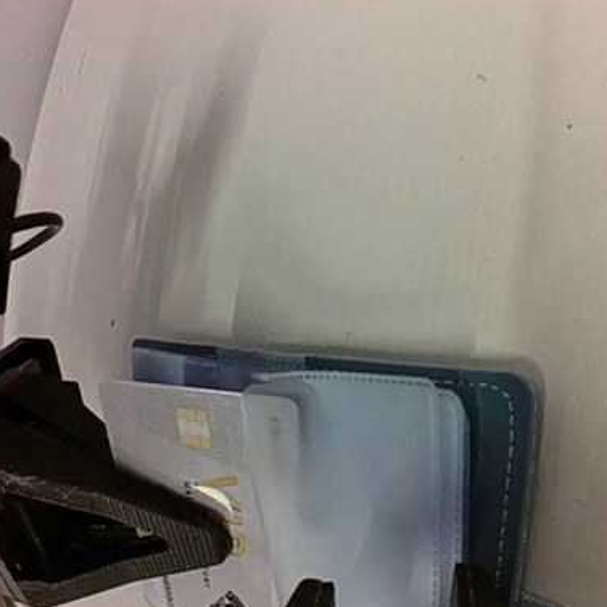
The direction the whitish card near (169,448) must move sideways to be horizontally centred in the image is right.
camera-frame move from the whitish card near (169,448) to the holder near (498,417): 7.6 centimeters right, 1.6 centimeters up and 3.9 centimeters back
